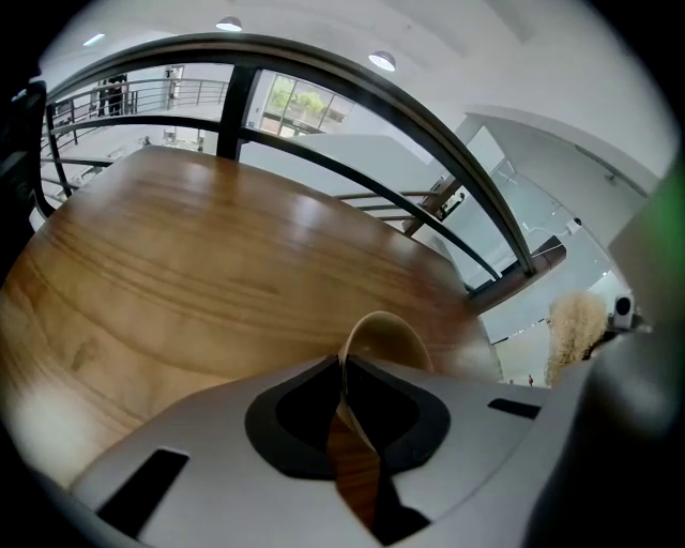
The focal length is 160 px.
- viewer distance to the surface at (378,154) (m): 1.510
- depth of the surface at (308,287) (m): 0.194
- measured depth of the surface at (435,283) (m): 0.367
